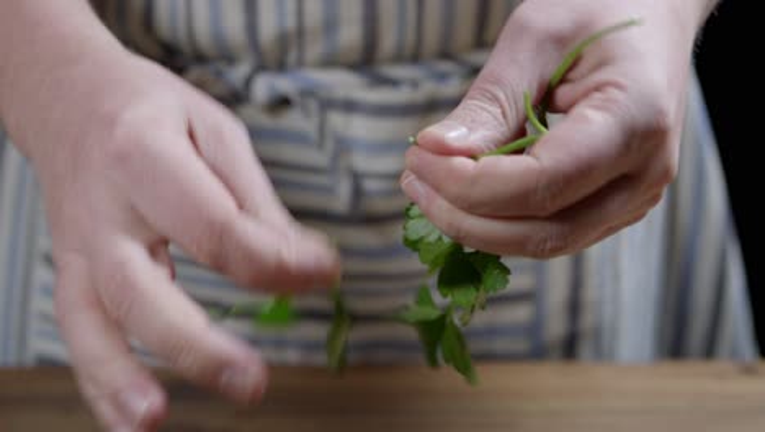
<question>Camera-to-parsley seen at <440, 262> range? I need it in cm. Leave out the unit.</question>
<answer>46.3</answer>
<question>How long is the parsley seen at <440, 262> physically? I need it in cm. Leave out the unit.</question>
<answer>14.5</answer>
